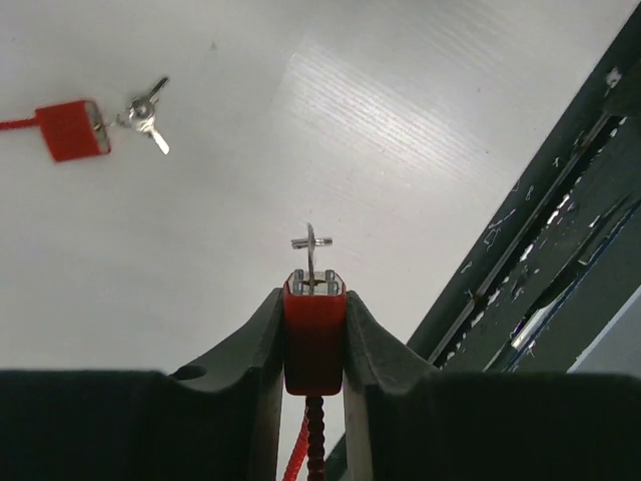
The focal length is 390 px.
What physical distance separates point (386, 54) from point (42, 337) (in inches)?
13.00

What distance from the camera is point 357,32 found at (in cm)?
24.9

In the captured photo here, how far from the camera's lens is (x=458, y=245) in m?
0.314

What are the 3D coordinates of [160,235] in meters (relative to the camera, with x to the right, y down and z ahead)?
(-0.118, -0.007, 0.282)

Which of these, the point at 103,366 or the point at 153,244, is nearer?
the point at 153,244

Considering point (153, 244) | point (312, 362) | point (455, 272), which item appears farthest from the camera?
point (455, 272)

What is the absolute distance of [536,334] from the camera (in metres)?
0.352

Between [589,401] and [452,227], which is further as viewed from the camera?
[452,227]

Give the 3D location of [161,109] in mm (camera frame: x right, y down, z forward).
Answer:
(-105, -88, 252)

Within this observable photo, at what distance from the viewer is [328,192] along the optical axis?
11.25 inches

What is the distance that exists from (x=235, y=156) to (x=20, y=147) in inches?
5.43

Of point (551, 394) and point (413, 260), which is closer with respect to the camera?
point (551, 394)

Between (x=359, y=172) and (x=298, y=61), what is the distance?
0.085 m

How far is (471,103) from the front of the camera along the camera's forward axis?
0.901 ft

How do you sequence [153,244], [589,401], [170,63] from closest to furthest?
[589,401]
[170,63]
[153,244]

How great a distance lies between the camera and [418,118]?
27.4 cm

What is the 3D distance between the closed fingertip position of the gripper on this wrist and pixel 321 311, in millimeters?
37

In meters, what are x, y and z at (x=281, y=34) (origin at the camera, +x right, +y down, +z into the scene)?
(-0.026, -0.133, 0.245)

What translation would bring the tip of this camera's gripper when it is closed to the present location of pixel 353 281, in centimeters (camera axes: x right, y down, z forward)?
(2.8, 1.0, 16.5)

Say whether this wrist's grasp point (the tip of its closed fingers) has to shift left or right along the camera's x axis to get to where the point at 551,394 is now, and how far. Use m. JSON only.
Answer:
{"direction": "right", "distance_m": 0.023}

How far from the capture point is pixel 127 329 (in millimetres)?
306

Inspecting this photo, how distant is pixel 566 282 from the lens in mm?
336

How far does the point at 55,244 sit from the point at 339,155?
212mm

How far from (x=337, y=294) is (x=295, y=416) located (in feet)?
0.937

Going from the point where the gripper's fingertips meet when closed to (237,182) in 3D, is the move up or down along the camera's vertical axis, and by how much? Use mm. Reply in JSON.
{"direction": "up", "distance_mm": 63}

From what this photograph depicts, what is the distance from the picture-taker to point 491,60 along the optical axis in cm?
26.5

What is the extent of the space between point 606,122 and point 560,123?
34 mm
